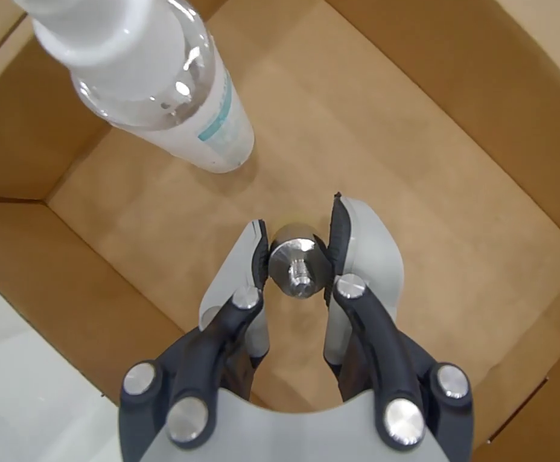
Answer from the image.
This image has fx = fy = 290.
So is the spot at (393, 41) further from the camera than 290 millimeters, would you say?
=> no
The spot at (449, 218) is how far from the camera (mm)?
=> 163 millimeters
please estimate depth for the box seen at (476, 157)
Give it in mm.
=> 159 millimeters
